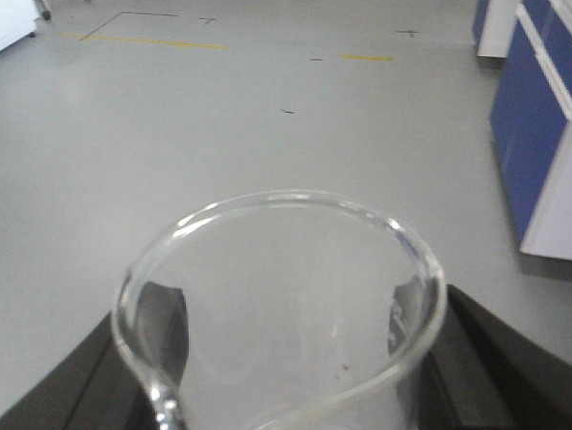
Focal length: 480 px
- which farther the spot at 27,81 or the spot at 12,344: The spot at 27,81.
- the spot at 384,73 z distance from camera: 2.5 m.
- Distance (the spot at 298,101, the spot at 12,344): 1.6 m.
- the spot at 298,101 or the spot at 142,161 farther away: The spot at 298,101.
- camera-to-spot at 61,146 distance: 2.0 m.
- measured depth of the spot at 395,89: 2.4 m.
